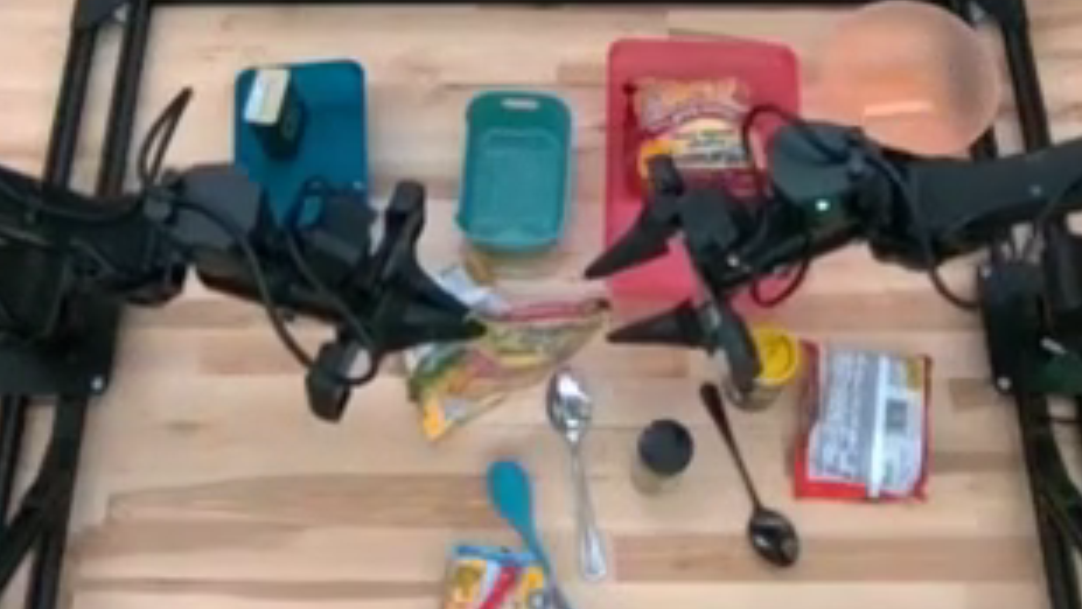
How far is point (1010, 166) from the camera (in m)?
0.76
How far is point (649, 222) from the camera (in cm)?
84.4
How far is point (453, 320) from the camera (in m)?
0.77
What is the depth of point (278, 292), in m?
0.78
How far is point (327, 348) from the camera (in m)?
0.73
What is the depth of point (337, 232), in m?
0.73
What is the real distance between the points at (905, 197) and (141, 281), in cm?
54.1
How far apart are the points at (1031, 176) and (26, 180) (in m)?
0.67
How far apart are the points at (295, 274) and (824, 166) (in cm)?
36.5
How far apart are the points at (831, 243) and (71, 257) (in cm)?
54.3
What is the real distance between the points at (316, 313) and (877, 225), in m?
0.40
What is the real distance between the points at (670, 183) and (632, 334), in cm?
11.8
